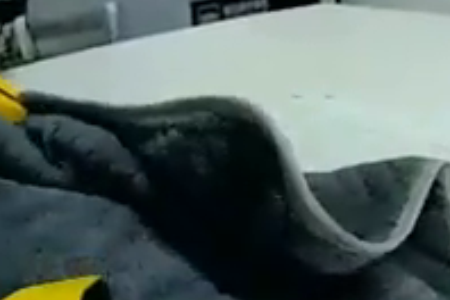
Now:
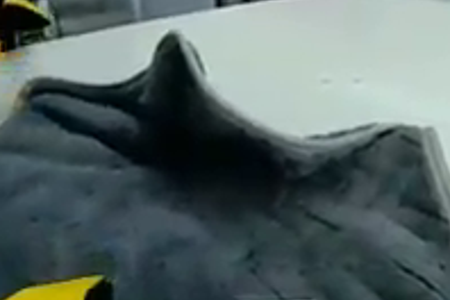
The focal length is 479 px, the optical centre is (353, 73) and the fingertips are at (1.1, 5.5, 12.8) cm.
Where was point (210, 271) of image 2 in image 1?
out of view
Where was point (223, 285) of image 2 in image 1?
out of view
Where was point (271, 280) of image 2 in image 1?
out of view
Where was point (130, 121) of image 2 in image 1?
[131, 153]
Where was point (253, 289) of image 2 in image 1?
out of view
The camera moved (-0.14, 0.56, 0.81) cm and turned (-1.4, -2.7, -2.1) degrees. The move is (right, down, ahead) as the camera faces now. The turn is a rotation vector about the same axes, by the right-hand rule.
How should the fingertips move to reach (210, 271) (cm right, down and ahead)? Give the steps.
Same point in image 1: out of view, so can't triangulate
Estimated depth: about 17.7 cm
Right of the camera: about -5.8 cm
Down from the camera: about 8.1 cm
From the fingertips = (right, down, depth) - fingertips = (-5.8, 8.1, 17.7) - (1.1, 5.5, 12.8) = (-6.9, 2.6, 4.9) cm
Would the fingertips close on that exact spot? no
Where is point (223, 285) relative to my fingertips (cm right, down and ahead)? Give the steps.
Same point in image 1: out of view, so can't triangulate
Estimated depth: about 17.0 cm
Right of the camera: about -5.1 cm
Down from the camera: about 8.3 cm
From the fingertips = (right, down, depth) - fingertips = (-5.1, 8.3, 17.0) - (1.1, 5.5, 12.8) = (-6.2, 2.8, 4.2) cm
Would the fingertips close on that exact spot? no
